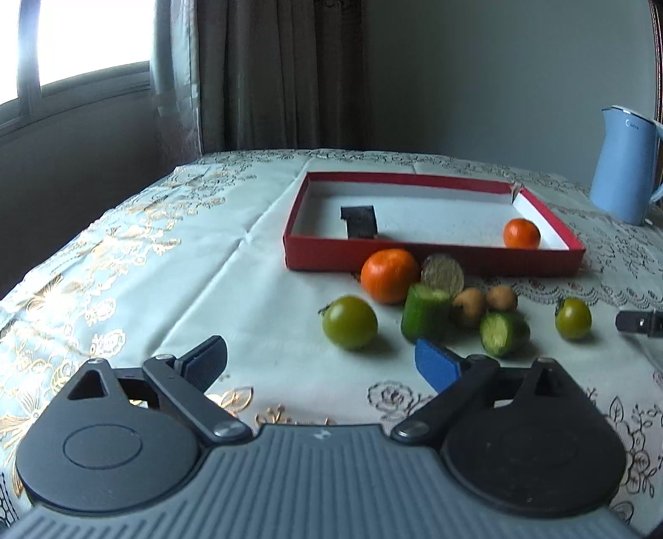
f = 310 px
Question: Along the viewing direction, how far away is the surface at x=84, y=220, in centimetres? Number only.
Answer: 64

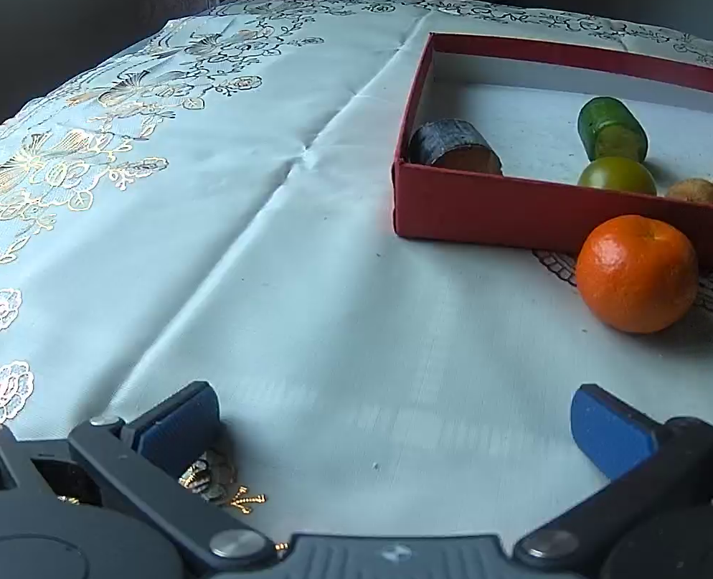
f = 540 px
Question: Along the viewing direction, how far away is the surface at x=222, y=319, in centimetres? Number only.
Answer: 19

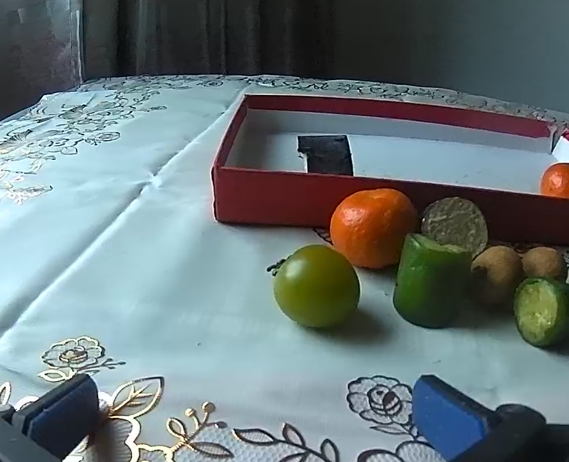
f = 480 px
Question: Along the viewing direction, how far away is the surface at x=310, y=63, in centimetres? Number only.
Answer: 138

